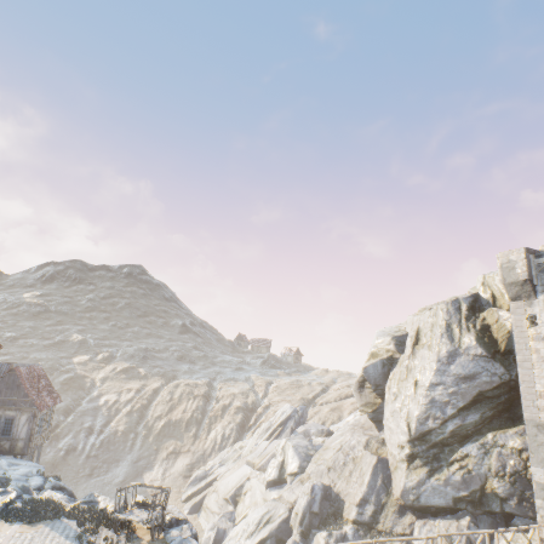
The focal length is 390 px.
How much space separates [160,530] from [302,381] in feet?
214

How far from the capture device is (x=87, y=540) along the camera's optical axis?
13.9m

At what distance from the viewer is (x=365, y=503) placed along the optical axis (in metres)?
30.2

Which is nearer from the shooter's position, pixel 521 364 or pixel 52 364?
pixel 521 364

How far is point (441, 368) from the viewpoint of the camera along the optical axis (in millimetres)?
28029

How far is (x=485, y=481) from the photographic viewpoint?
82.6 ft

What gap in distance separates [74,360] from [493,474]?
7249 centimetres

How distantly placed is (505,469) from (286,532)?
56.0 ft

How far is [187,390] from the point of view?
6683 cm

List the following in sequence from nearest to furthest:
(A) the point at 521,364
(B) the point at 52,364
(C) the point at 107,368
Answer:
(A) the point at 521,364 → (B) the point at 52,364 → (C) the point at 107,368

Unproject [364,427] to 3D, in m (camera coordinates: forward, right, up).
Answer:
(38.55, 8.43, -14.74)

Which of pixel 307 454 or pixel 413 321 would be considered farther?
pixel 307 454

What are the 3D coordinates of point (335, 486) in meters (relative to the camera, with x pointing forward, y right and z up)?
(33.40, 4.95, -17.77)

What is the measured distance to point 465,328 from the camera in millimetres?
28520

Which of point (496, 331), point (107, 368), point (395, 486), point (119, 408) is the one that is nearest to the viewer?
point (496, 331)

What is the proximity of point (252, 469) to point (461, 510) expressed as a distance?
21.8 metres

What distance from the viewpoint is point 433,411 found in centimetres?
2761

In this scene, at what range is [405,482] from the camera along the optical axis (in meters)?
27.9

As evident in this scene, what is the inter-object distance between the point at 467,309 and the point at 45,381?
3383cm

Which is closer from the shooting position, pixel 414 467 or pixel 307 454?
pixel 414 467

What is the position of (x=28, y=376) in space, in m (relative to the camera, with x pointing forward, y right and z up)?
(27.93, -18.80, -8.05)

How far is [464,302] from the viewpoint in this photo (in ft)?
98.1

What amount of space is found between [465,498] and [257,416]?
1493 inches
